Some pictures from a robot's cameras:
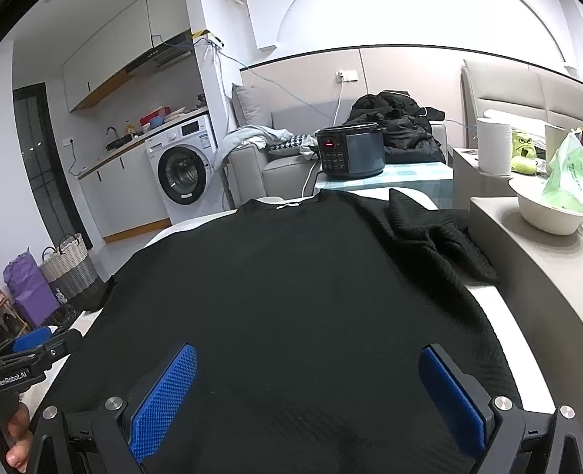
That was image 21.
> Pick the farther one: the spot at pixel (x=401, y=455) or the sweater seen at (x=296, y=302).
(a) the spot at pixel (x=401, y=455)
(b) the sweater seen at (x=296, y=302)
b
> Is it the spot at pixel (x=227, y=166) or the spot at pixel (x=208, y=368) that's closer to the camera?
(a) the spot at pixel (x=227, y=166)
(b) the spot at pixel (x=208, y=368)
b
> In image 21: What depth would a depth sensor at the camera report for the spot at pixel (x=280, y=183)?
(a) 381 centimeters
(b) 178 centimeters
b
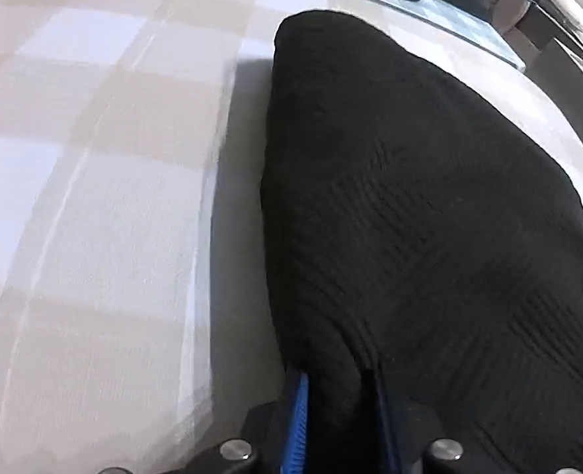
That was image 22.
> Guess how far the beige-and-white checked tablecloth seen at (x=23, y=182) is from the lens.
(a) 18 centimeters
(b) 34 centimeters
a
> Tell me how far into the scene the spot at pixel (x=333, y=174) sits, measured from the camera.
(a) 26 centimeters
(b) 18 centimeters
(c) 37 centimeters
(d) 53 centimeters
b
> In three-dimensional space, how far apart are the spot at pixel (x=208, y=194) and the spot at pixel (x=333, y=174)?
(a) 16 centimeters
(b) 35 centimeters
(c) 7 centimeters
c
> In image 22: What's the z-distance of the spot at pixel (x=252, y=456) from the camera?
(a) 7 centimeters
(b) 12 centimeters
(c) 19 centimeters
a
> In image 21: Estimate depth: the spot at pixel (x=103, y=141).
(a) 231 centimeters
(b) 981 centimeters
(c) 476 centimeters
a
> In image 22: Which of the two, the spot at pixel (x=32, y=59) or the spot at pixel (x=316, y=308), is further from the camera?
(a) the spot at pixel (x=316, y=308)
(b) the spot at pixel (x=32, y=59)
b
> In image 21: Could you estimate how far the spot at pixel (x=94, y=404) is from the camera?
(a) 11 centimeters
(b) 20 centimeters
b
